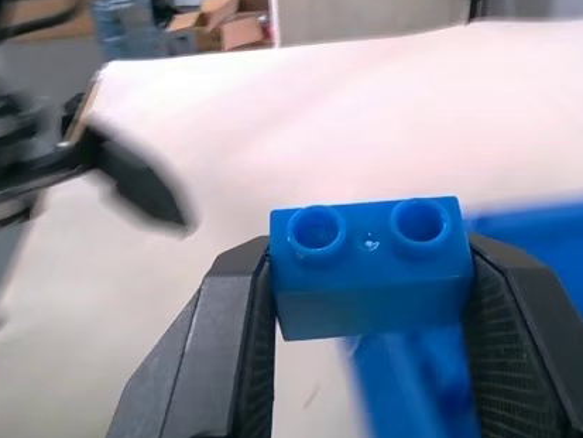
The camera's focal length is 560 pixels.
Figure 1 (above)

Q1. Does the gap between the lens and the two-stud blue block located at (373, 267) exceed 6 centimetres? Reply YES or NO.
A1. YES.

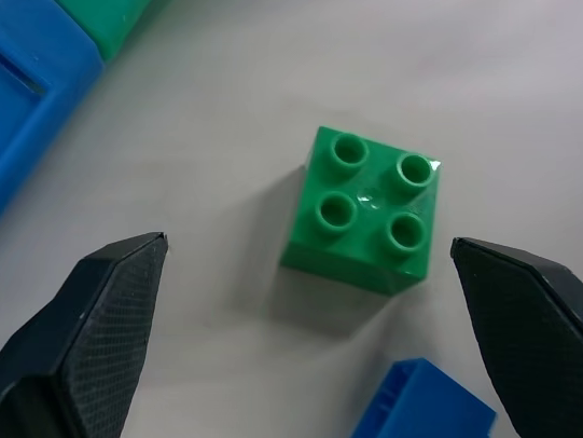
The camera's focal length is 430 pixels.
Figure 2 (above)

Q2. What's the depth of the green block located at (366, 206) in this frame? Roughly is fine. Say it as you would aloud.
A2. Ten centimetres.

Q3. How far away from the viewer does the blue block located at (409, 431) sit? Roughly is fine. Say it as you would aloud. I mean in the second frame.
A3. Nine centimetres.

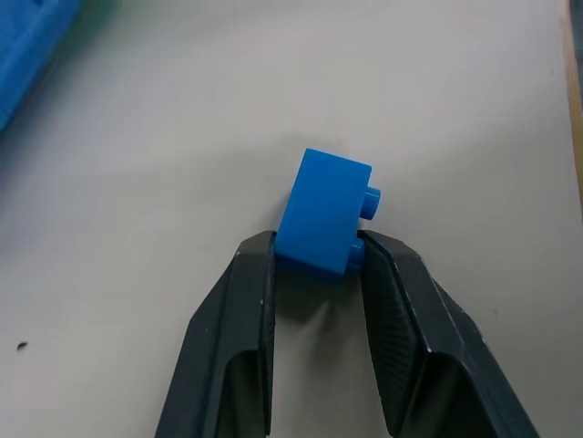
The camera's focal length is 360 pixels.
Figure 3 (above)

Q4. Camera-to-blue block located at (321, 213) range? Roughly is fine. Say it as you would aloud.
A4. Nine centimetres.

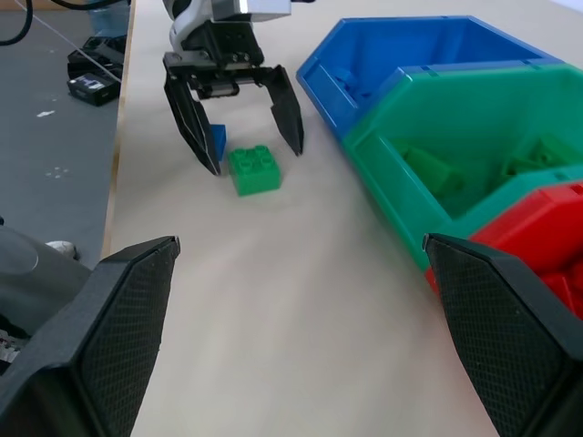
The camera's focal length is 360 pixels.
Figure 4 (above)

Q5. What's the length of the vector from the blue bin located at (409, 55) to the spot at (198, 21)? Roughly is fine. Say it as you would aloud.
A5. Twenty-one centimetres.

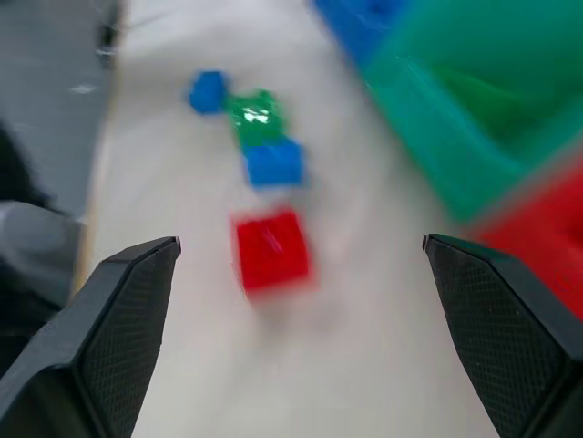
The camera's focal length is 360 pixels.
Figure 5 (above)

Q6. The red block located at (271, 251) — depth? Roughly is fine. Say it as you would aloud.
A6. Sixteen centimetres.

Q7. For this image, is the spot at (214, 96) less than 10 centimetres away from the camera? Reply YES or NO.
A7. NO.

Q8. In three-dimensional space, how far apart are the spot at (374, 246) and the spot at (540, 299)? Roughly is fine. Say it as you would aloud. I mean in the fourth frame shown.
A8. Seventeen centimetres.

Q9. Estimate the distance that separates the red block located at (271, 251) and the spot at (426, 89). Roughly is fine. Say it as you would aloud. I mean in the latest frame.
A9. Eleven centimetres.

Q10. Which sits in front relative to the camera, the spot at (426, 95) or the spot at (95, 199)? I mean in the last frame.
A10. The spot at (426, 95).

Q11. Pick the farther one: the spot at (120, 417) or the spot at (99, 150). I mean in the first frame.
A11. The spot at (99, 150).

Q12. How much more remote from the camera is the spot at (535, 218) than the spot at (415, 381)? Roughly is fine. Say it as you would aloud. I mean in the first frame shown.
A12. Four centimetres.

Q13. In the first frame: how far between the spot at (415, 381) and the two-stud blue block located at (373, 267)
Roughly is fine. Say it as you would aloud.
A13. Nine centimetres.

